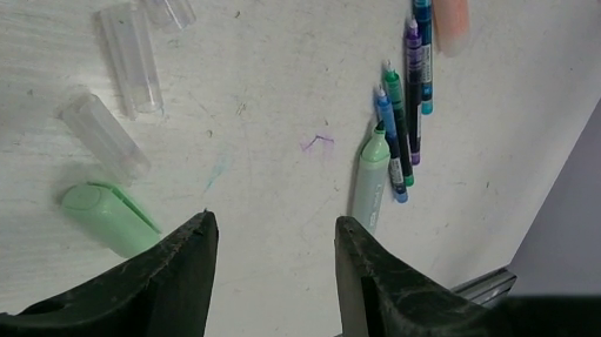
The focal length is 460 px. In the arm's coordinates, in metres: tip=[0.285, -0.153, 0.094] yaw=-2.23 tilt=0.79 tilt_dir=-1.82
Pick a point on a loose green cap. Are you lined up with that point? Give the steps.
Loose green cap: pixel (108, 217)
Going straight down, the gripper lands at: (153, 135)
Gap right in the image: about -0.032 m
Gap up in the image: about -0.016 m
Image right, in the arm's axes = (cos(yaw), sin(yaw)) = (cos(-2.23), sin(-2.23)) = (-0.612, -0.790)
Image up, in the arm's axes = (-sin(yaw), cos(yaw)) = (0.790, -0.612)
Move = gap right * image right + gap up * image up = -0.032 * (-0.612, -0.790) + (-0.016) * (0.790, -0.612) = (0.007, 0.035) m
Goal = tip + move = (0.285, -0.153) + (0.007, 0.035) = (0.292, -0.118) m
Length of the move = sqrt(0.007^2 + 0.035^2) = 0.036 m
Lined up (within 0.02 m)? 0.036 >= 0.02, so no
